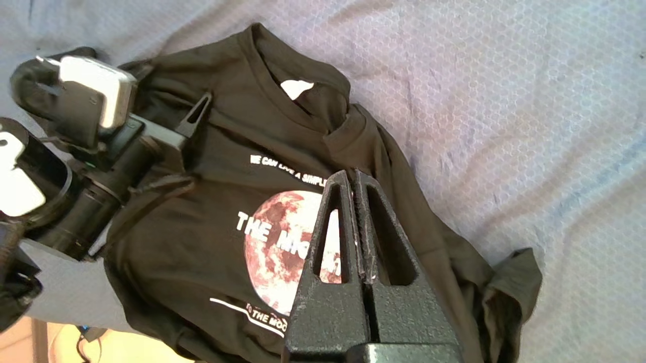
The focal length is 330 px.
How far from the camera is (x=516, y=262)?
0.281 metres

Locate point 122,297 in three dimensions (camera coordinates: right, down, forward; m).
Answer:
(-0.222, 0.127, 0.353)

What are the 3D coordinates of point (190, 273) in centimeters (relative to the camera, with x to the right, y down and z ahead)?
(-14.7, 10.1, 35.5)

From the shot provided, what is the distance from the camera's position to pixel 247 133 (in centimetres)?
33.1

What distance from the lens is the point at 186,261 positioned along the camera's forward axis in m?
0.359

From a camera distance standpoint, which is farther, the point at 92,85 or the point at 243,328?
the point at 243,328

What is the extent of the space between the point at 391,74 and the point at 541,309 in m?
0.259

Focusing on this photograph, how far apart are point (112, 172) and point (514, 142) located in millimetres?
354

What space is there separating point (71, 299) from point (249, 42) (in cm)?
45.1

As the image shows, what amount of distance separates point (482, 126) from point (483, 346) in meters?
0.195

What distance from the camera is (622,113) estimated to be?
261 mm

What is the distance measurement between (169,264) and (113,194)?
118mm

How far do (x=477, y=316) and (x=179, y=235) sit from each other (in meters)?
0.313

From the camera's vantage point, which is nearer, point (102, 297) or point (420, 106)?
point (420, 106)

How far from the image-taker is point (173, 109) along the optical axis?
14.07 inches

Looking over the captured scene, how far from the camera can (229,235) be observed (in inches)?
13.73

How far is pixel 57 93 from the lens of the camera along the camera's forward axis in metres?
0.244

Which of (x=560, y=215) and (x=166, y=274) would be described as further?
(x=166, y=274)

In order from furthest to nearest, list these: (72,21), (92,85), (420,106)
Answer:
(72,21) > (420,106) > (92,85)

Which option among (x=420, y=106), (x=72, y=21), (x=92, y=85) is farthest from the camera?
(x=72, y=21)

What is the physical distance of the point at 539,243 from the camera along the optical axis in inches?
11.24

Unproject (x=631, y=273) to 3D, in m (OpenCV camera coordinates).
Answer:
(0.258, 0.077, 0.268)

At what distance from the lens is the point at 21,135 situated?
22.3 centimetres
